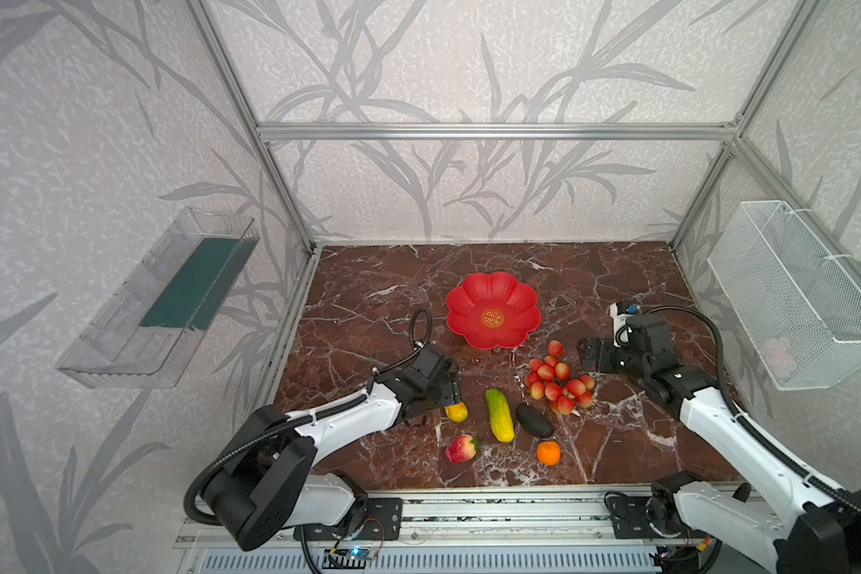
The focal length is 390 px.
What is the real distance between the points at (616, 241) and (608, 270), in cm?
14.8
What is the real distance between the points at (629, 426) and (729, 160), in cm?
72.9
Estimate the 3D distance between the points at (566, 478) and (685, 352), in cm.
46.1
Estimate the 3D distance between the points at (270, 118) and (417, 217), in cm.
46.0
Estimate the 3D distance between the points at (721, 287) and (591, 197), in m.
0.44
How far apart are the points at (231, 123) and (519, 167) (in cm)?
71.2
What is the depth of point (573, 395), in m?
0.87
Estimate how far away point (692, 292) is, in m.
1.17
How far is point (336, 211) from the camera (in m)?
1.18
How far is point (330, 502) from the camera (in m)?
0.59
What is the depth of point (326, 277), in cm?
115.0
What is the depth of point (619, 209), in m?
1.20
